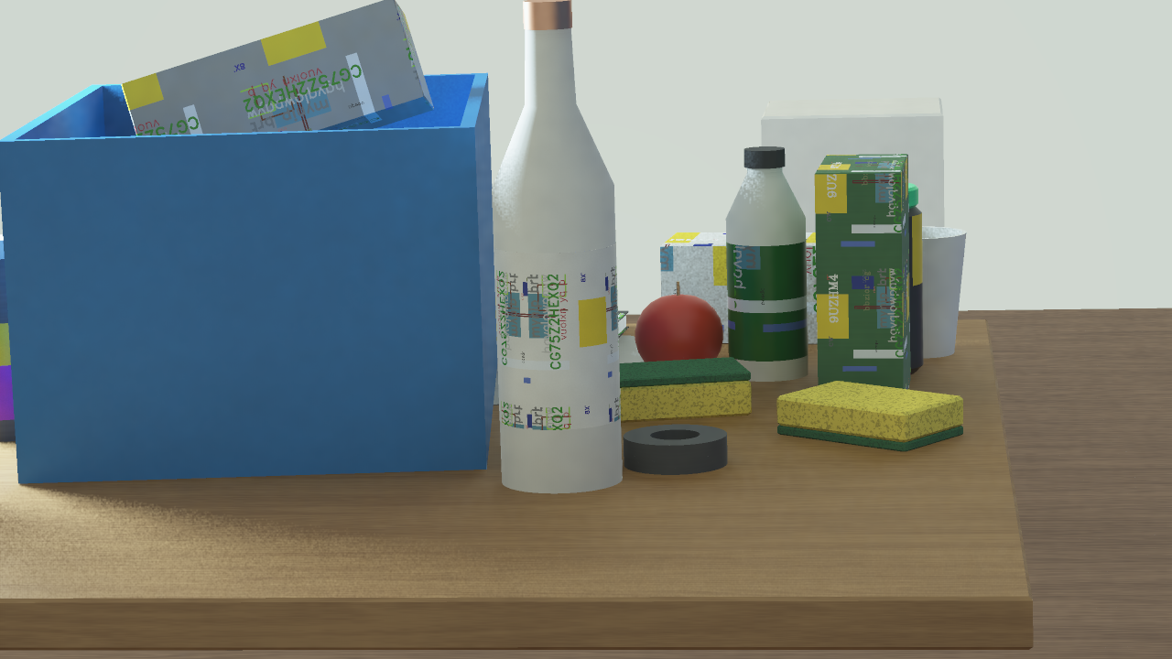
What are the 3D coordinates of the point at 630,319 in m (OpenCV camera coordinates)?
(0.098, -0.021, 6.739)

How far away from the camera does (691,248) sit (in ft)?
7.83

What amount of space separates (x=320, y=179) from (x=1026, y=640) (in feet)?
1.87

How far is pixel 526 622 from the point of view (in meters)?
1.65

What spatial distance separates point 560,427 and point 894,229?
33.5cm

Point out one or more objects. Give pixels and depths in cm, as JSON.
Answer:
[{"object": "box", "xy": [292, 81], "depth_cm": 213.6}]

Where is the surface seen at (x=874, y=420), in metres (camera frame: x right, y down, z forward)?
(0.188, 0.059, 1.991)

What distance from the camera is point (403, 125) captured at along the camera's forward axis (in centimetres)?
231.6

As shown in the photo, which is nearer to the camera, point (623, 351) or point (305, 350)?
point (305, 350)

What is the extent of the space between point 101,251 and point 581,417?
0.33 meters

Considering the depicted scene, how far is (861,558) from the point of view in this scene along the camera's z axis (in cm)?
170.6

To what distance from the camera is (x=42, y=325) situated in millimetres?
1944

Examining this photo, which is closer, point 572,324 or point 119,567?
point 119,567

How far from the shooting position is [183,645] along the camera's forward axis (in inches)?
65.62

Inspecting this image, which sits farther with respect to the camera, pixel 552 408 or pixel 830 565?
pixel 552 408

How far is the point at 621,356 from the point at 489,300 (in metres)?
0.22

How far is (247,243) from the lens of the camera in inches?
76.23

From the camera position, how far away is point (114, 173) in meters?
1.93
